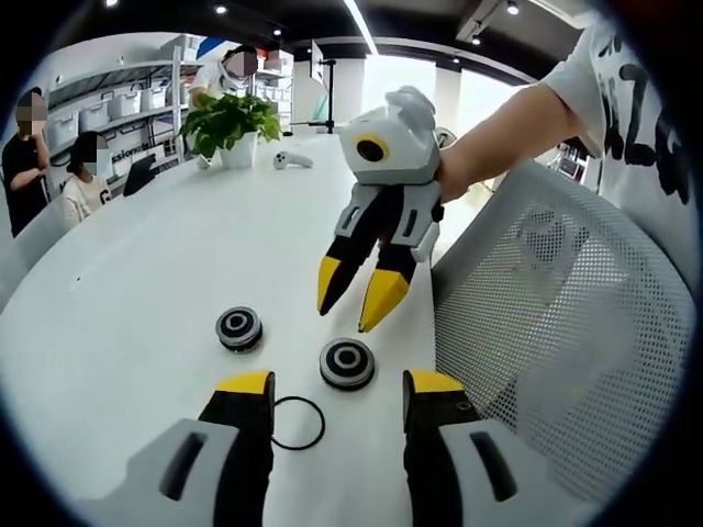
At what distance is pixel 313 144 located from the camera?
1.111 metres

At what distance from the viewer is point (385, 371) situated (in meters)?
0.176

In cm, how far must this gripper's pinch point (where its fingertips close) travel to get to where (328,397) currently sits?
5.9

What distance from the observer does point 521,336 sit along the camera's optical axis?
148mm

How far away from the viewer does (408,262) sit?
0.166 meters

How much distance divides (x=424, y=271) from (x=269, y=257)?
20.0 cm

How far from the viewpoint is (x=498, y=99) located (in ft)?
10.641

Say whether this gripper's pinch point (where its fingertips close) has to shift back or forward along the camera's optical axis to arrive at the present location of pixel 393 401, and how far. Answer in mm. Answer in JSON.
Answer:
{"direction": "forward", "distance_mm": 39}

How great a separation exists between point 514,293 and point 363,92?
17.433 ft

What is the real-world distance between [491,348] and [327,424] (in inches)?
5.89

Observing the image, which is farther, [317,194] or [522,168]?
[317,194]

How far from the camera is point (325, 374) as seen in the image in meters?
0.157

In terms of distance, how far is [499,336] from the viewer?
0.556 feet

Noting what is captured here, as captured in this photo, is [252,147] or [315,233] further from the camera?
[252,147]

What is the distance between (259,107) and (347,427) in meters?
0.841

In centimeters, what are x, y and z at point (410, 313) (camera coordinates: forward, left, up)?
(23.0, -6.2, -4.6)

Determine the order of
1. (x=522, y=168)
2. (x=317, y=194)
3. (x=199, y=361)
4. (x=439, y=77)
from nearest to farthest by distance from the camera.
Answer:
(x=199, y=361)
(x=522, y=168)
(x=317, y=194)
(x=439, y=77)

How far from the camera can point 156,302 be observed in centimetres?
21.1

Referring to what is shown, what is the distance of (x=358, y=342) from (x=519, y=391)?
13.7 centimetres

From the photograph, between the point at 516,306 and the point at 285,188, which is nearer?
the point at 516,306

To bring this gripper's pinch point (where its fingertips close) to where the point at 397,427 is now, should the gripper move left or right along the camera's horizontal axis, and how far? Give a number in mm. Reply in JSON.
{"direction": "right", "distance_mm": 31}

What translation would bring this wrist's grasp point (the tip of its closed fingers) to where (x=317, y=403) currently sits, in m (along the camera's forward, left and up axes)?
(0.036, 0.027, -0.041)

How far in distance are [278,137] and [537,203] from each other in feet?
2.336

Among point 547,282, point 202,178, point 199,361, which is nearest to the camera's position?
point 547,282

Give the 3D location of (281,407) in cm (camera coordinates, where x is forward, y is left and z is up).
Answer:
(14.5, 5.0, -10.3)

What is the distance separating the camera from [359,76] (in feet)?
12.175

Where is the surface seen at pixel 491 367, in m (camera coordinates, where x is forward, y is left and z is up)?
(0.159, -0.121, -0.084)
